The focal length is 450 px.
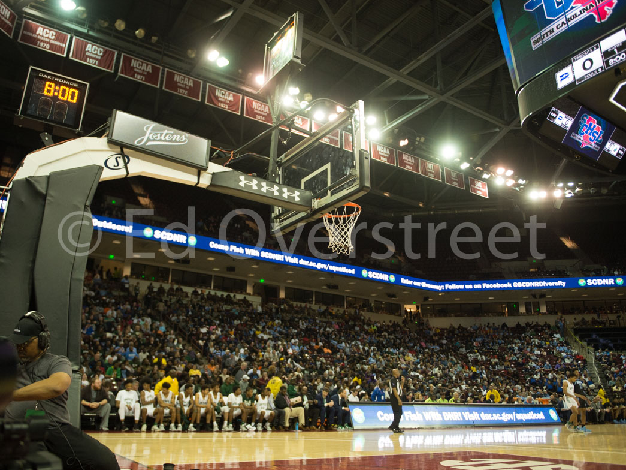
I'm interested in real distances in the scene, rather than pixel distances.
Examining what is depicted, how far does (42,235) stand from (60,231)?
6.4 inches

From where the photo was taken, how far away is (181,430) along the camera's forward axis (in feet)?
33.3

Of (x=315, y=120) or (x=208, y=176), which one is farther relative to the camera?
(x=315, y=120)

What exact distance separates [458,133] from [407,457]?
14267 mm

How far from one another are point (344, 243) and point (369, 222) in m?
20.3

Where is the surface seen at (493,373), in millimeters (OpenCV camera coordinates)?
(9708, 7440, 24510)

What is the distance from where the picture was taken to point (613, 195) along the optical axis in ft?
77.2

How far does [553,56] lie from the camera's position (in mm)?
5825

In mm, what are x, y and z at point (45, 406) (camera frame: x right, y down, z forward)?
(-1566, 1006, 2600)

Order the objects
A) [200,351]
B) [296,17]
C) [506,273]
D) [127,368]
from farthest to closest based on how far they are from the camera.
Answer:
[506,273] → [200,351] → [127,368] → [296,17]

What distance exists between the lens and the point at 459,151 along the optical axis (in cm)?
1699

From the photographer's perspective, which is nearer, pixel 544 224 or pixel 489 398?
pixel 489 398

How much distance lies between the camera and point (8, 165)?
64.3 ft

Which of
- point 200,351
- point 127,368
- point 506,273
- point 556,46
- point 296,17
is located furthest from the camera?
point 506,273

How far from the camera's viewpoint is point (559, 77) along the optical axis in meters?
5.69

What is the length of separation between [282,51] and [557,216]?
29066mm

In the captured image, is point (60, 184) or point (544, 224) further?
point (544, 224)

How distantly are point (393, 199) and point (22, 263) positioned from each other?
21.3 metres

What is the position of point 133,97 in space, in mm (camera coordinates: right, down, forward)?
(-6318, -4848, 15682)

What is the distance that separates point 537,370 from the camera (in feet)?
78.1

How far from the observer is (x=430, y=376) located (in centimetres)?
2112

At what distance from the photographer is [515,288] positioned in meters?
27.8

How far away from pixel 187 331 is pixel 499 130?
1373 centimetres
